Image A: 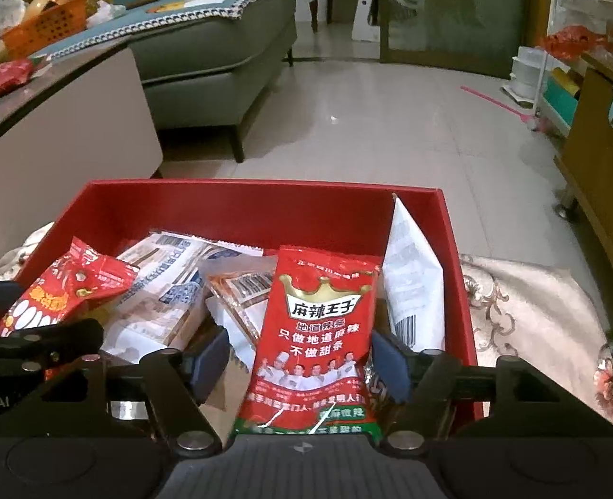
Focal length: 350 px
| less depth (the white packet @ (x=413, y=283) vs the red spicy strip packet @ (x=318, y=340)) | red spicy strip packet |
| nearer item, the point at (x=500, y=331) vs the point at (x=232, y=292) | point at (x=232, y=292) |
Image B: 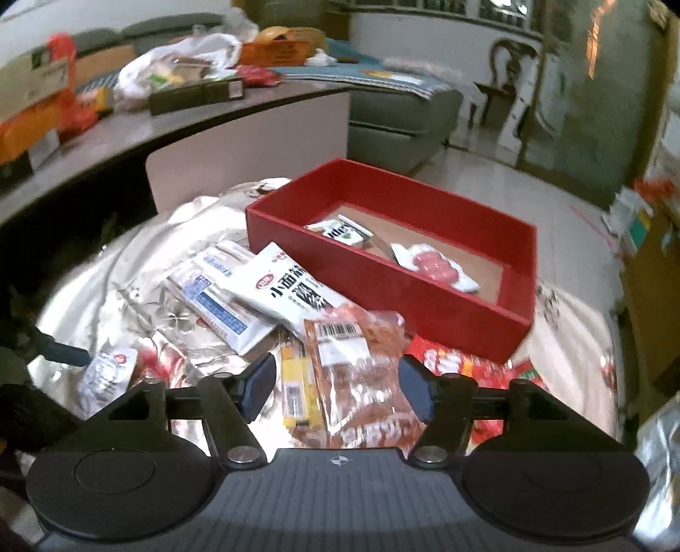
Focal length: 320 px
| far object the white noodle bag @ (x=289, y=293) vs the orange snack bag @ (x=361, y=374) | white noodle bag |
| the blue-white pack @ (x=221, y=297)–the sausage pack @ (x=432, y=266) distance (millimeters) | 223 |
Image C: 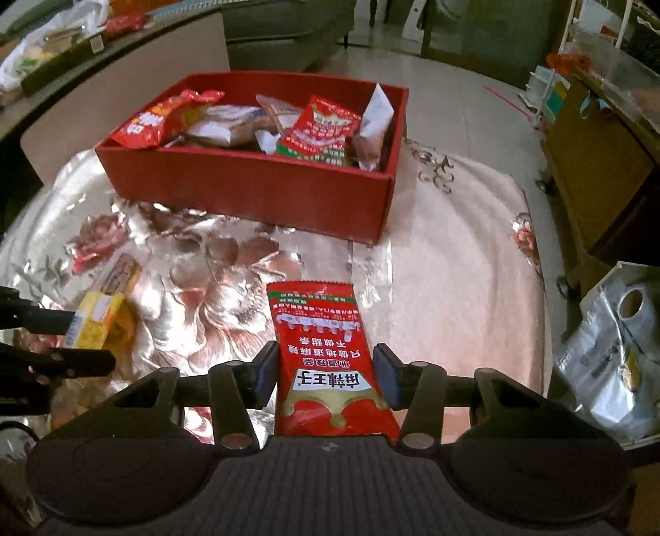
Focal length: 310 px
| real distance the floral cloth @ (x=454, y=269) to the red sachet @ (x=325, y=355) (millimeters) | 149 |
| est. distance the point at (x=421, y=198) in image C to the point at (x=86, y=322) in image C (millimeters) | 305 |
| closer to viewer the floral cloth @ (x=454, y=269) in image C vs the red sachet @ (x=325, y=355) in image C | red sachet |
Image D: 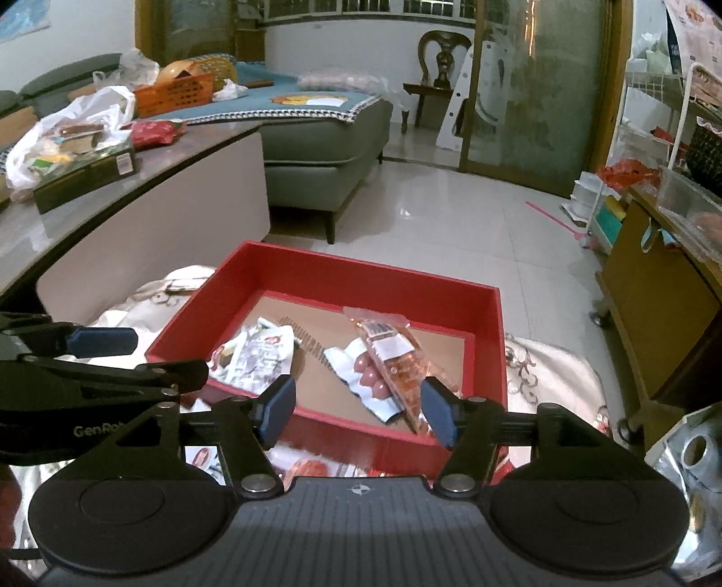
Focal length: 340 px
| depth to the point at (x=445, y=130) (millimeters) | 1968 |
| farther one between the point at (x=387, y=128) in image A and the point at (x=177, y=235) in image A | point at (x=387, y=128) in image A |
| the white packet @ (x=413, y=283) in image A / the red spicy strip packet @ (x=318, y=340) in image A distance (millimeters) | 66 |
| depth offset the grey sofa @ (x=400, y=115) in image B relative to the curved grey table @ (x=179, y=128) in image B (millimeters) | 429 |
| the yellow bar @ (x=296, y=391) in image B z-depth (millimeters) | 236 |
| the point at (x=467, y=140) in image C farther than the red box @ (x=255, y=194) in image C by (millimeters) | 619 |
